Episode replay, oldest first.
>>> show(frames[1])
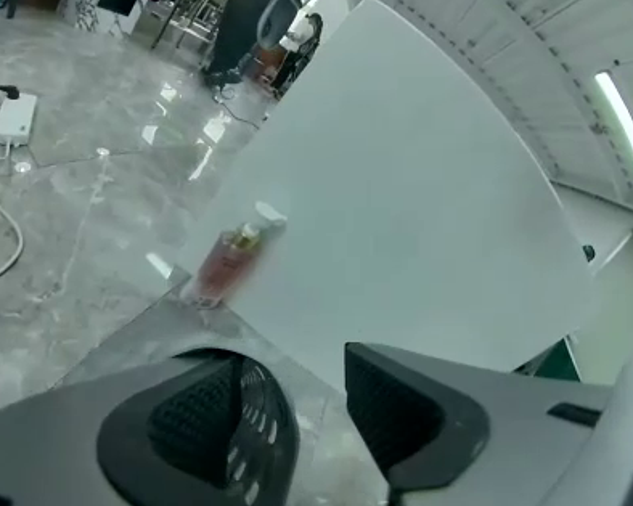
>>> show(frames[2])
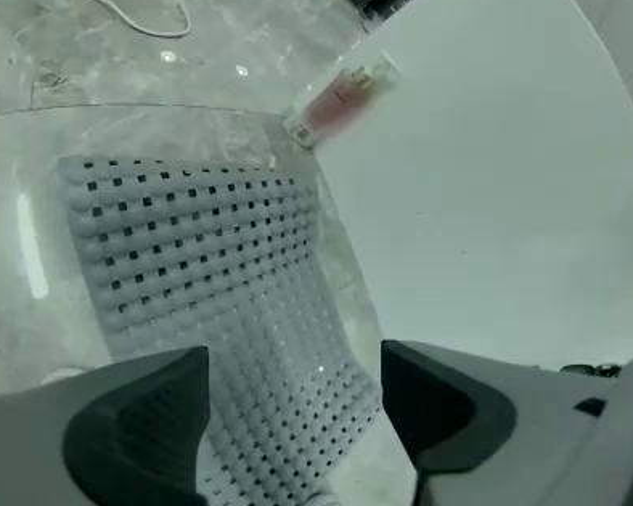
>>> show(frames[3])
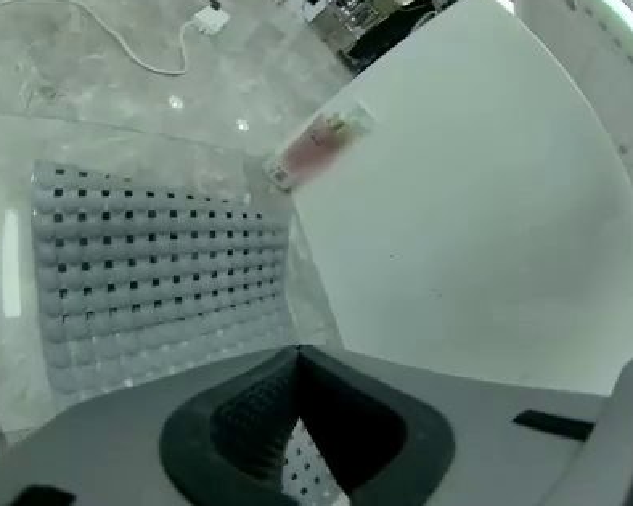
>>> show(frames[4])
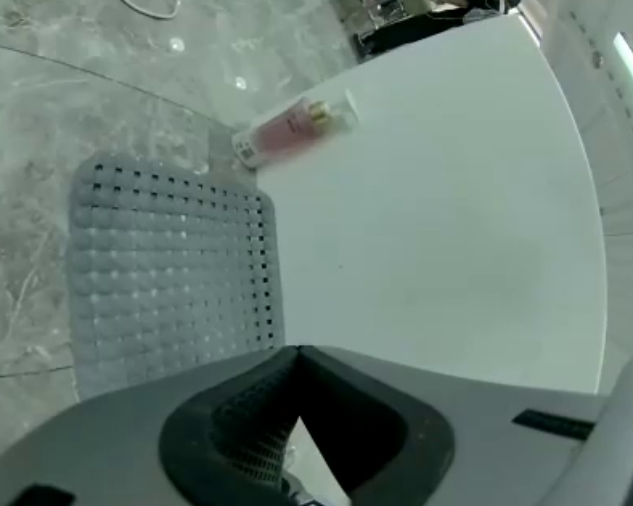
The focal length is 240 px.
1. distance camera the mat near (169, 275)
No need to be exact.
approximately 0.32 m
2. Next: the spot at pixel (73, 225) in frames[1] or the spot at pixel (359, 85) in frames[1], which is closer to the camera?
the spot at pixel (359, 85) in frames[1]
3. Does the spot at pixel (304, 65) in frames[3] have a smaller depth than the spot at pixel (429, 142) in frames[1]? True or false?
false
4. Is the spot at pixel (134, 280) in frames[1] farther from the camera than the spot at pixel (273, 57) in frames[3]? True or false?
false
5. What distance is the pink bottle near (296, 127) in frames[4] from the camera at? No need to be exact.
approximately 0.39 m
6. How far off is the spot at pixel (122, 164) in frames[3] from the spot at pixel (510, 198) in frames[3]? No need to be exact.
approximately 0.58 m
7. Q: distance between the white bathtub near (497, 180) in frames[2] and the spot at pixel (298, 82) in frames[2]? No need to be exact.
approximately 0.53 m
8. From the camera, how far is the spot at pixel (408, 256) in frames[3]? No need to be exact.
approximately 0.41 m
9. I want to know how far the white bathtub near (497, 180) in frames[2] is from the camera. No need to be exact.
approximately 0.34 m
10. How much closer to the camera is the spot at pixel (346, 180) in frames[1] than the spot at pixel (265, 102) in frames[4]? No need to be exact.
0.23 m
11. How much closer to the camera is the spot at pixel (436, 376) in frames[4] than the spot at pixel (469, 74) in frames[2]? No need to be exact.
0.22 m
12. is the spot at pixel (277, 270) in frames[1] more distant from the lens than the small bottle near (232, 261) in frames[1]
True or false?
true
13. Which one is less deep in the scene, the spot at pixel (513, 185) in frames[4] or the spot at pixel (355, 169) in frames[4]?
the spot at pixel (513, 185) in frames[4]
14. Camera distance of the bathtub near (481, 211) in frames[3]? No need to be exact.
approximately 0.34 m
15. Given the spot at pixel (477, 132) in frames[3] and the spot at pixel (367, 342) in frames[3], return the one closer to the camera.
the spot at pixel (477, 132) in frames[3]
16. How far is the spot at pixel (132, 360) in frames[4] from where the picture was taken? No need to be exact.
approximately 0.26 m
